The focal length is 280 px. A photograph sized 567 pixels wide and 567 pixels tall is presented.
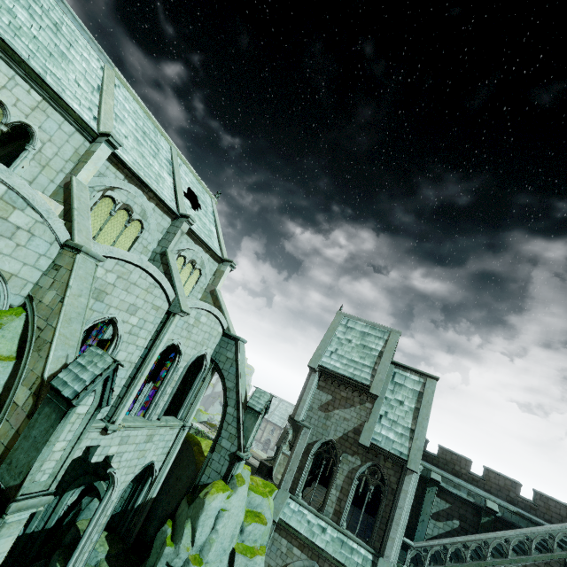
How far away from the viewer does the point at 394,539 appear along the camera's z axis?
16.6 meters

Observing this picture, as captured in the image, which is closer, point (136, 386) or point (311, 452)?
point (136, 386)

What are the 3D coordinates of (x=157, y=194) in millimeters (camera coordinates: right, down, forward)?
(-7257, -5118, 16297)

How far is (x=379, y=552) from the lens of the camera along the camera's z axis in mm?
16766

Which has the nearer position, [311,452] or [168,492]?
[168,492]

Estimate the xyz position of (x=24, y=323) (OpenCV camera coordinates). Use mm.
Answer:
(-8219, 1279, 8992)

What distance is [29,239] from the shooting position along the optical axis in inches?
357

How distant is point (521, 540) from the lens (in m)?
15.7

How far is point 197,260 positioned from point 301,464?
16.3m

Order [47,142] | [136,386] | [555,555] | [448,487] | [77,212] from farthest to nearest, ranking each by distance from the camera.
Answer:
[448,487] > [555,555] > [136,386] > [47,142] > [77,212]

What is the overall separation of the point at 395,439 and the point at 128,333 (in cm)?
1767

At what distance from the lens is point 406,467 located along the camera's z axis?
694 inches

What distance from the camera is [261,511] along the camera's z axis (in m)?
16.9

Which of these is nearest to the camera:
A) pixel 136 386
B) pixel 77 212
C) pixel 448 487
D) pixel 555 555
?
pixel 77 212

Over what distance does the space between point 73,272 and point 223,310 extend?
1210cm

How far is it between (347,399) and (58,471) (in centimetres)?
1762

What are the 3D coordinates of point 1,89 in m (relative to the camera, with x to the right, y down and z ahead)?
(-9.92, -6.81, 9.97)

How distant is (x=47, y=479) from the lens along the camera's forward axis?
688 cm

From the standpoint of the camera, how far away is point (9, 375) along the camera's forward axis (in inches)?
325

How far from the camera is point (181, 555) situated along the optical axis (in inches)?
535

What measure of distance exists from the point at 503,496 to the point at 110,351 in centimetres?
2854

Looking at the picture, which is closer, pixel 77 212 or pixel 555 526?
pixel 77 212

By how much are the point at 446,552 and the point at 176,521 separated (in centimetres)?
1542
